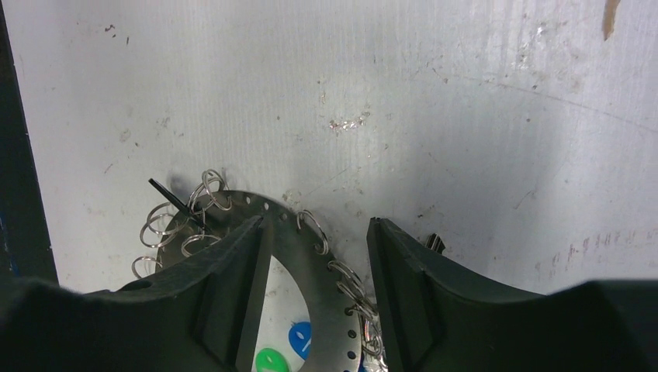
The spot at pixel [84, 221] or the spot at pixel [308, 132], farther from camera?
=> The spot at pixel [84, 221].
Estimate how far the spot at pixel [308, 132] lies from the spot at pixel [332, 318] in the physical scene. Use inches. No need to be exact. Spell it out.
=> Four inches.
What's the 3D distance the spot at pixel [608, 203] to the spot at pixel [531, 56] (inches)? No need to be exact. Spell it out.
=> Two inches.
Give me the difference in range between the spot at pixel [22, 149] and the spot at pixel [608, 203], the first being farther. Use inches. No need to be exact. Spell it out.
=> Six inches.
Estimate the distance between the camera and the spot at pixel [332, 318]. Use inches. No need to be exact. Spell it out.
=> Seven inches.
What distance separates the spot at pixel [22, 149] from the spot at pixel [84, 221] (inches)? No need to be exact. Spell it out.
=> Three inches.
